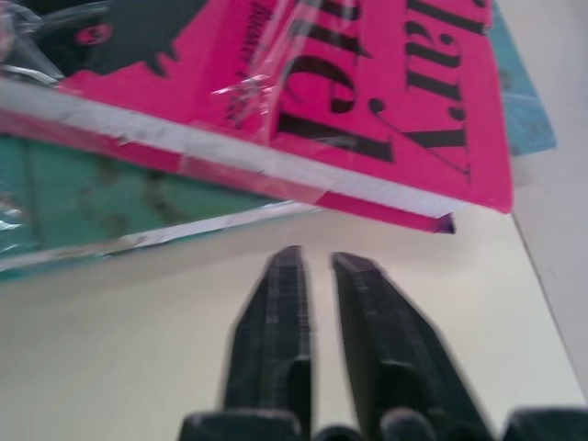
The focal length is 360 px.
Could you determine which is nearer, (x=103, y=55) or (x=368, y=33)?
(x=103, y=55)

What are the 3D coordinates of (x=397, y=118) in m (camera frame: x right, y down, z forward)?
(0.036, -0.034, 0.122)

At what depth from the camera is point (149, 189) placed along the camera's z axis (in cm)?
12.3

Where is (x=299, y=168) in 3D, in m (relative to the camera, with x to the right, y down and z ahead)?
(0.003, -0.016, 0.114)

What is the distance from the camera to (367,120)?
118mm

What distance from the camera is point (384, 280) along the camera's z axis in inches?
3.17

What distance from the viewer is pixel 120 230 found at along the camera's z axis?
0.118 m

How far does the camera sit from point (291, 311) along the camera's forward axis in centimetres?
6.8

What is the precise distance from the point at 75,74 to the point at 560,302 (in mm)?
252

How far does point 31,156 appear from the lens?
11.2 cm

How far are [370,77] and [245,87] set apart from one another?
4.5 centimetres

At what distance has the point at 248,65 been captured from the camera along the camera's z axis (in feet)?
0.355

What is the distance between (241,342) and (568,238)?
0.237 m

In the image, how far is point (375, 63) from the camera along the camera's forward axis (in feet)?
0.413

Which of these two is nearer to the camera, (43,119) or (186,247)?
(43,119)

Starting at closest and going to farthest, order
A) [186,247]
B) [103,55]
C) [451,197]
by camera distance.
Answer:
[103,55], [451,197], [186,247]

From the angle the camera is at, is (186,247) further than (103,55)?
Yes

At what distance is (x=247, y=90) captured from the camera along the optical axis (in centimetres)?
10.6

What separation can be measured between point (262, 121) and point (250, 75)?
1.5 cm

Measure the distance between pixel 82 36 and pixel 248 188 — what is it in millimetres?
66

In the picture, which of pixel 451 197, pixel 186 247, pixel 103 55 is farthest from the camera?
pixel 186 247

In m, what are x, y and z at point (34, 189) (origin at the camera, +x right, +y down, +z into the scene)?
(-0.079, -0.009, 0.111)
